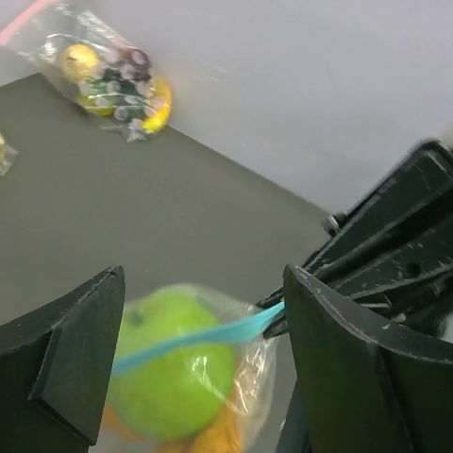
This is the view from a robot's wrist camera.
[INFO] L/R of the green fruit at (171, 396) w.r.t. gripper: left
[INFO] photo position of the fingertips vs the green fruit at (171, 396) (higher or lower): higher
